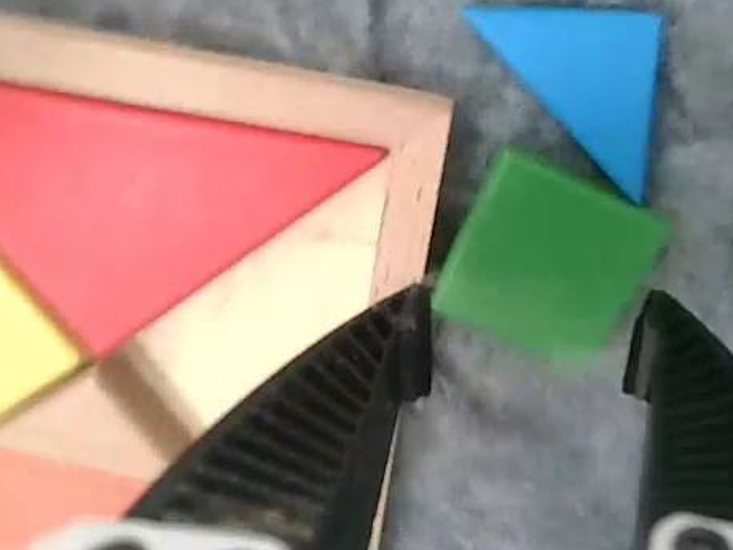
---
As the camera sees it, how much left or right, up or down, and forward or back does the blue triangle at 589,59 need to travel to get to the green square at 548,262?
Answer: left: 0.2 inches, then down: 1.4 inches, then forward: 0.4 inches
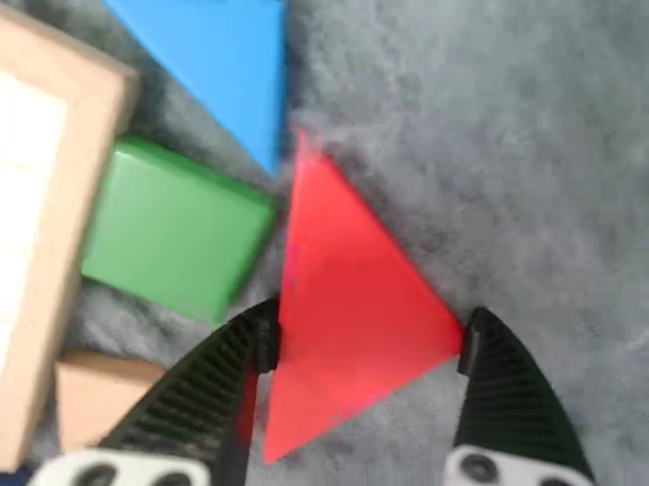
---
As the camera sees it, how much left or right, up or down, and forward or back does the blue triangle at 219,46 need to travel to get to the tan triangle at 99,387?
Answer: left: 1.5 inches, then down: 2.9 inches, then forward: 1.4 inches
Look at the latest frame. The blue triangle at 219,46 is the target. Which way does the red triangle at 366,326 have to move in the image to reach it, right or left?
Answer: left
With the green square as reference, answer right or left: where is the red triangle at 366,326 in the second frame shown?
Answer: right
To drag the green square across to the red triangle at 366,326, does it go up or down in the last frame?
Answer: down
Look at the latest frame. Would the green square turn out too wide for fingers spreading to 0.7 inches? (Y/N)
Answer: Y
